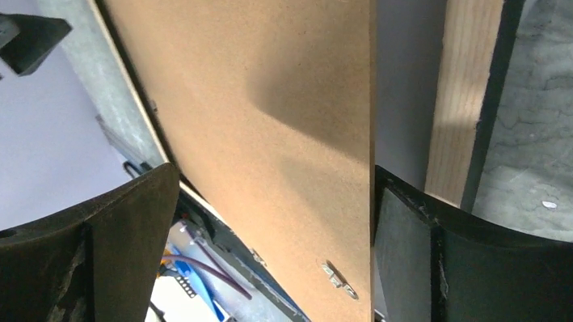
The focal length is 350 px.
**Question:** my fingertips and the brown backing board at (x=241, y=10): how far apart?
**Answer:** 6.7 centimeters

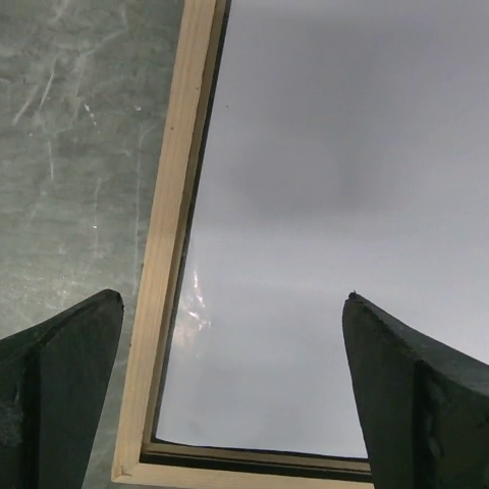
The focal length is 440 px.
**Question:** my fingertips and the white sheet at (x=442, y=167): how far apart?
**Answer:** 18.0 centimeters

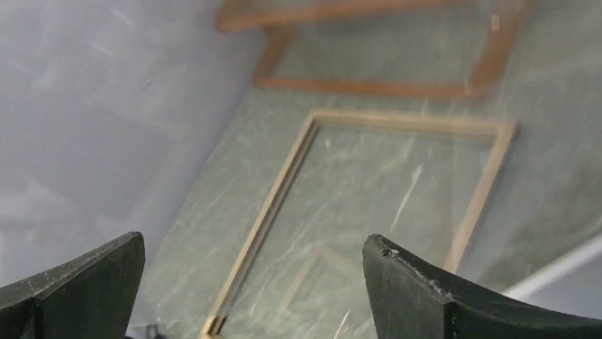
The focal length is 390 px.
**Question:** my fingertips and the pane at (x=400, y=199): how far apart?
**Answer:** 41.7 centimeters

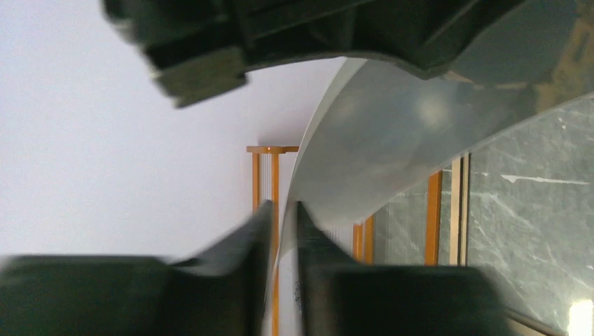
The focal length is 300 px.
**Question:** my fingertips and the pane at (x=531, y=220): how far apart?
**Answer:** 42.8 centimeters

